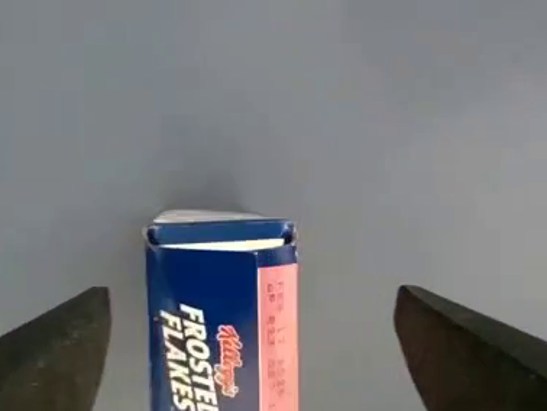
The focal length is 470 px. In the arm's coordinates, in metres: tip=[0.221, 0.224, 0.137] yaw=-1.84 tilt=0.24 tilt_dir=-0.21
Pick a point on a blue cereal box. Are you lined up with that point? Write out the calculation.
Blue cereal box: at (220, 255)
Going straight down, the gripper lands at: (260, 290)
Error right in the image ≈ -0.011 m
Error up in the image ≈ 0.009 m
Image right, in the arm's axes = (cos(yaw), sin(yaw)) = (cos(-1.84), sin(-1.84)) = (-0.266, -0.964)
Image up, in the arm's axes = (-sin(yaw), cos(yaw)) = (0.964, -0.266)
Move = error right × image right + error up × image up = -0.011 × (-0.266, -0.964) + 0.009 × (0.964, -0.266) = (0.012, 0.008) m
Goal = tip + move = (0.221, 0.224) + (0.012, 0.008) = (0.233, 0.232) m
Distance to move = √(0.012² + 0.008²) = 0.014 m
Lined up (within 0.02 m)? 0.014 < 0.02, so yes
